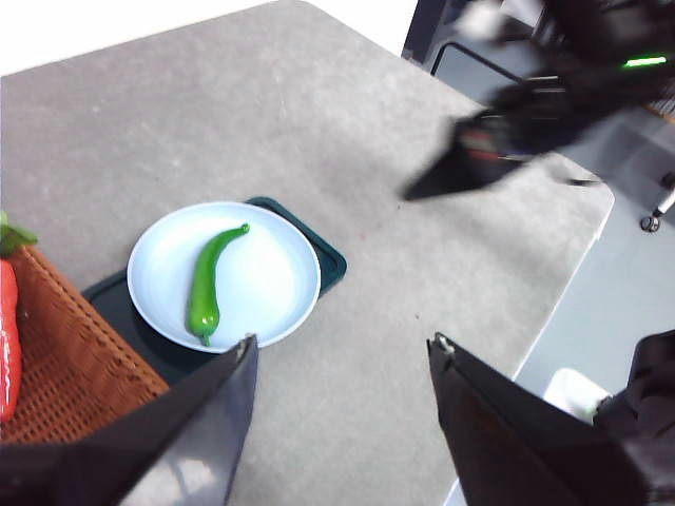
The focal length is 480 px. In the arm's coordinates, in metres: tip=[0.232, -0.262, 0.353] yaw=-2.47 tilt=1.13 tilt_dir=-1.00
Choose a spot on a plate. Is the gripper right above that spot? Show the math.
Plate: at (273, 285)
Spot straight below the gripper: below the picture
Offset right in the picture ≈ -0.018 m
Offset up in the picture ≈ 0.286 m
Picture right, in the arm's axes = (cos(yaw), sin(yaw)) = (cos(-2.47), sin(-2.47)) = (-0.783, -0.622)
Picture up, in the arm's axes = (-sin(yaw), cos(yaw)) = (0.622, -0.783)
Move = offset right × picture right + offset up × picture up = -0.018 × (-0.783, -0.622) + 0.286 × (0.622, -0.783) = (0.192, -0.213) m
Goal = tip + move = (0.232, -0.262) + (0.192, -0.213) = (0.424, -0.475) m
Distance to move = √(0.192² + (-0.213)²) = 0.287 m
Lined up (within 0.02 m)? 0.287 ≥ 0.02, so no
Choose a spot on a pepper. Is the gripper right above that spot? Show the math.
Pepper: at (209, 285)
Spot straight below the gripper: below the picture
Offset right in the picture ≈ -0.087 m
Offset up in the picture ≈ 0.259 m
Picture right, in the arm's axes = (cos(yaw), sin(yaw)) = (cos(-2.47), sin(-2.47)) = (-0.783, -0.622)
Picture up, in the arm's axes = (-sin(yaw), cos(yaw)) = (0.622, -0.783)
Move = offset right × picture right + offset up × picture up = -0.087 × (-0.783, -0.622) + 0.259 × (0.622, -0.783) = (0.229, -0.149) m
Goal = tip + move = (0.232, -0.262) + (0.229, -0.149) = (0.461, -0.411) m
Distance to move = √(0.229² + (-0.149)²) = 0.273 m
Lined up (within 0.02 m)? 0.273 ≥ 0.02, so no
